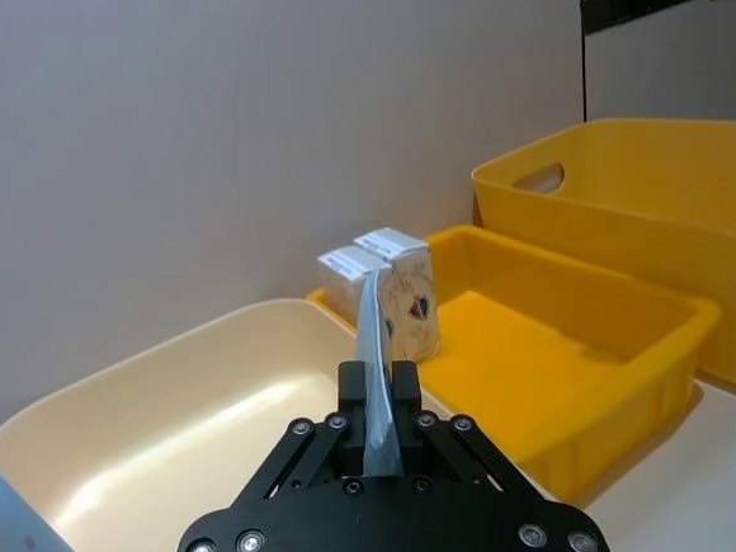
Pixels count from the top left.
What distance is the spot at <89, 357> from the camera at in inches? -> 14.3 in from the camera.
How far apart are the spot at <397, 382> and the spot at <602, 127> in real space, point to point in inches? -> I'd say 19.0 in.
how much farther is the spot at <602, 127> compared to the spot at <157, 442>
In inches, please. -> About 5.7 in further away.
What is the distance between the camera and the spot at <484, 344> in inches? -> Roughly 16.8 in.
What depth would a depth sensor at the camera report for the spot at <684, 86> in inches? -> 23.8 in or so.
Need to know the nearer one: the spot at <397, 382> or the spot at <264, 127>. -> The spot at <397, 382> is closer.
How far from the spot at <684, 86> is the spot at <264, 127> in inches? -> Approximately 20.7 in.
